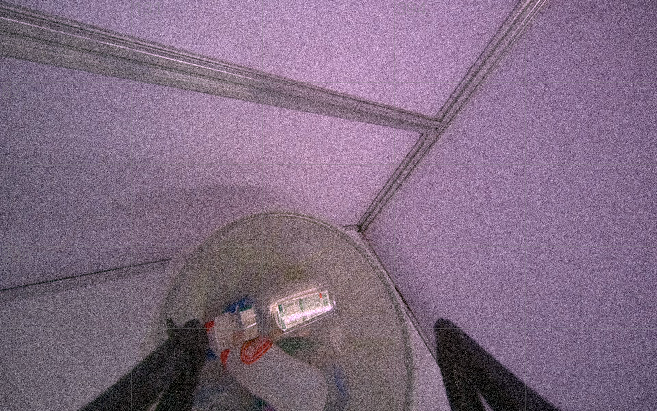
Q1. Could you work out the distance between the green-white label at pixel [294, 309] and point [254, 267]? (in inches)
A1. ~3.5 in

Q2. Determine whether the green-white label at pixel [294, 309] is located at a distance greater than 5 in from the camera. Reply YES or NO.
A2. YES

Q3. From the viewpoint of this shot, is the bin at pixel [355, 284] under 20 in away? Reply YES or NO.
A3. YES

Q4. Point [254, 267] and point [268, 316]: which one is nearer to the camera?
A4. point [268, 316]

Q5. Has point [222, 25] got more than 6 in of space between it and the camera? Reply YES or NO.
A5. YES

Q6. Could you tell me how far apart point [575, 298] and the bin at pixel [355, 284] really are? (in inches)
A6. ~17.5 in

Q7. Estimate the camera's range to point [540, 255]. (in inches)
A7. ~18.7 in

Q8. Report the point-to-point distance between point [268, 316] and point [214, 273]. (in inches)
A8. ~3.5 in

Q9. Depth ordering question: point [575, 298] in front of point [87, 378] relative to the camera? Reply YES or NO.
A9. NO

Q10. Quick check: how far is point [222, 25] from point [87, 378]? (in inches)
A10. ~19.7 in

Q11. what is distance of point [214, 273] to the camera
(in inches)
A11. ~10.9 in

